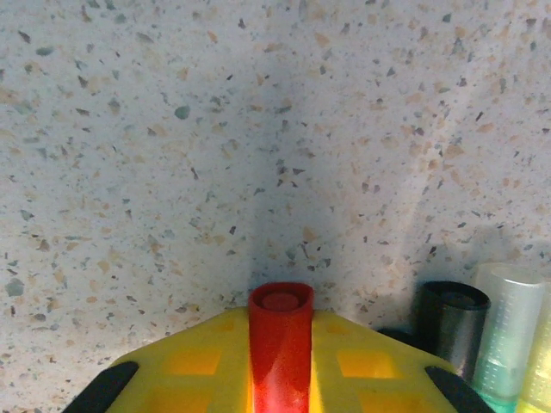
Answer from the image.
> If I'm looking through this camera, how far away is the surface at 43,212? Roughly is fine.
Its depth is about 0.08 m.
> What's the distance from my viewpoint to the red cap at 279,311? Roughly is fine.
0.08 m, roughly.
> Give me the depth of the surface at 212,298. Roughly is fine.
Depth: 0.09 m.
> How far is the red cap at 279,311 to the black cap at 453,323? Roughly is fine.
0.05 m or so.
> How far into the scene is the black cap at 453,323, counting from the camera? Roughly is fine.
0.09 m from the camera.
